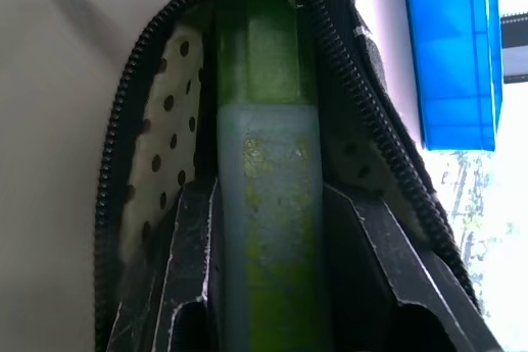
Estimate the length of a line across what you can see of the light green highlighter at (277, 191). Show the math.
True size ≈ 2.0 cm
Endpoints: (223, 195), (320, 189)
Apparent size = √((320 − 223)² + (195 − 189)²) = 97 px
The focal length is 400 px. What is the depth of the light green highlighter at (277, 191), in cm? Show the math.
Depth = focal length × true size / apparent size = 400 × 2.0 / 97 = 8.2 cm
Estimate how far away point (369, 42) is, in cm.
8.0
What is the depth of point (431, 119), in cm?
44.3
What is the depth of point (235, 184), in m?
0.081
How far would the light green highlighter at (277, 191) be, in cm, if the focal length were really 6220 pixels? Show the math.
Depth = focal length × true size / apparent size = 6220 × 2.0 / 97 = 128.2 cm
